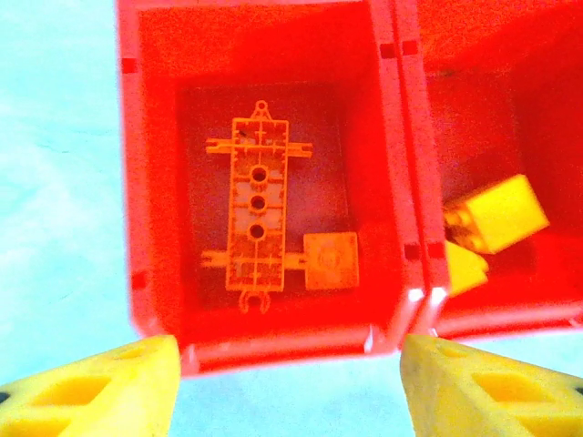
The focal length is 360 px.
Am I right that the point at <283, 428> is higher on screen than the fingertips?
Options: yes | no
no
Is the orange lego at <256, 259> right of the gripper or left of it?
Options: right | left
left
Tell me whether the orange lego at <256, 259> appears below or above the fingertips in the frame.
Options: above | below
above
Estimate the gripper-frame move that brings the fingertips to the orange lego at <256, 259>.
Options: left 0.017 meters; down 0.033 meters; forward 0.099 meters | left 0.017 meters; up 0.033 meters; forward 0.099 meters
left 0.017 meters; down 0.033 meters; forward 0.099 meters
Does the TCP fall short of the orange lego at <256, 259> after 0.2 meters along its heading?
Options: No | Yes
No
